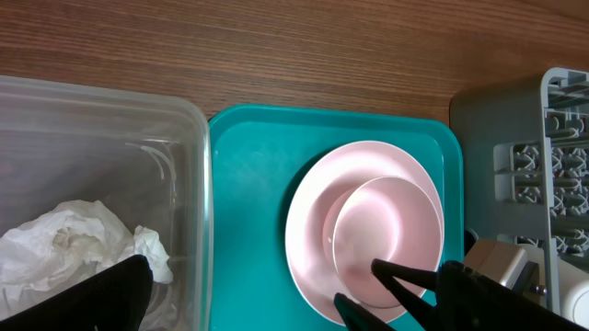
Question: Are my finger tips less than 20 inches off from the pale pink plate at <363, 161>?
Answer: yes

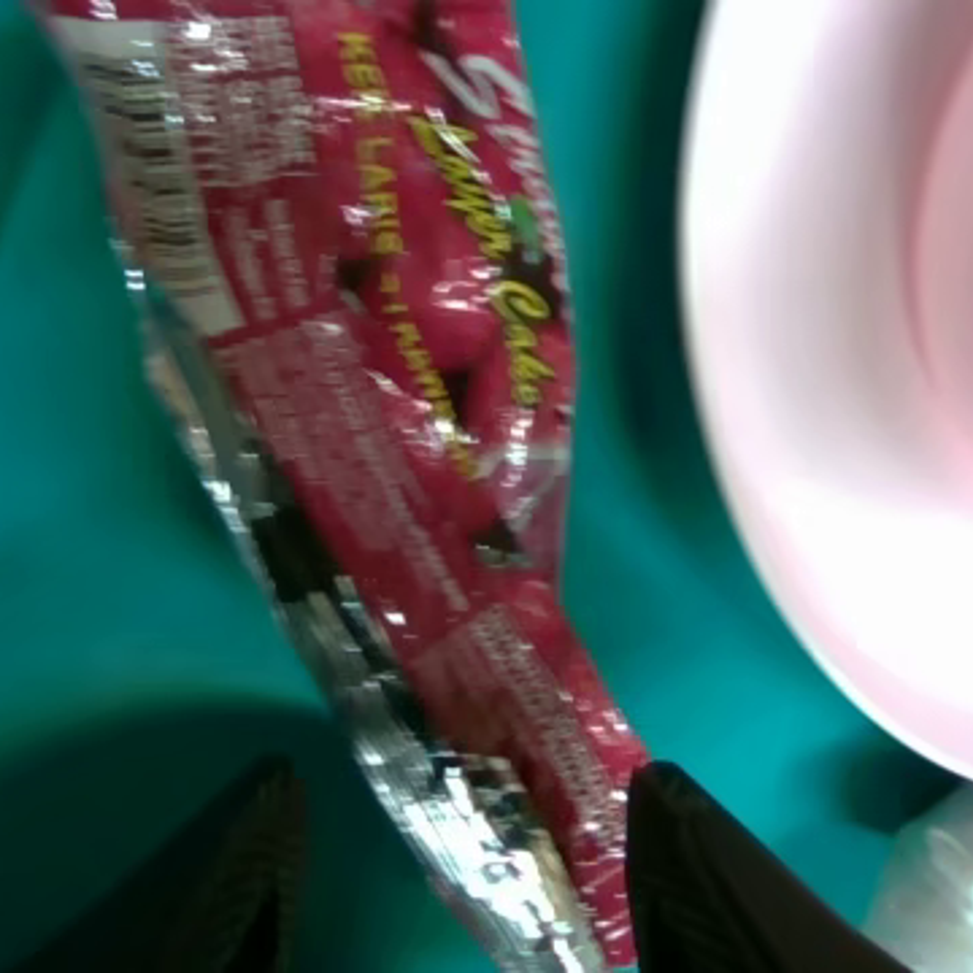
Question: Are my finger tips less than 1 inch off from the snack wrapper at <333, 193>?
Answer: no

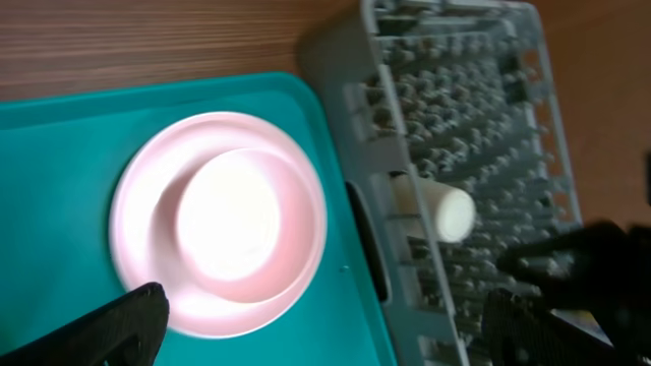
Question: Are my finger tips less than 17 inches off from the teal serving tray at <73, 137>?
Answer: yes

